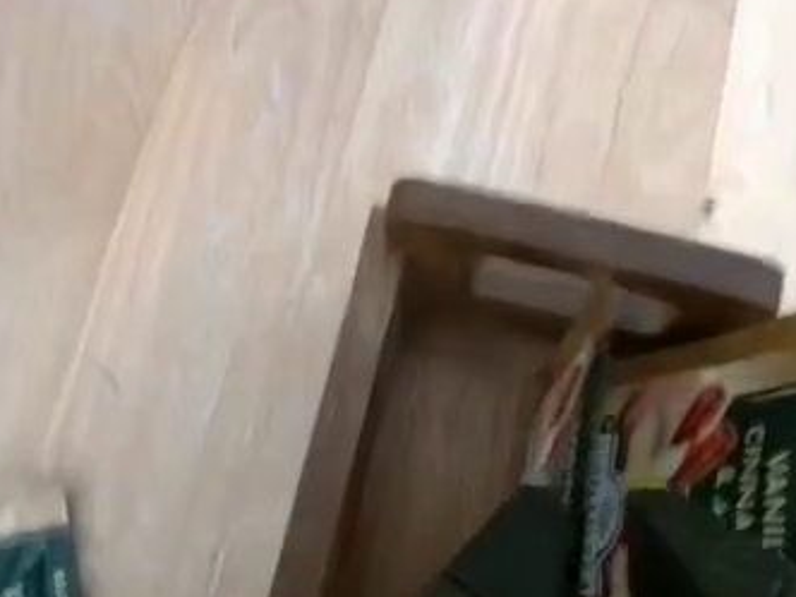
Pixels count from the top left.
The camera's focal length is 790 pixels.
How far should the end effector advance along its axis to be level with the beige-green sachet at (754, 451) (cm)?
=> 2.0 cm
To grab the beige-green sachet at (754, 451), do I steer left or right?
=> Right
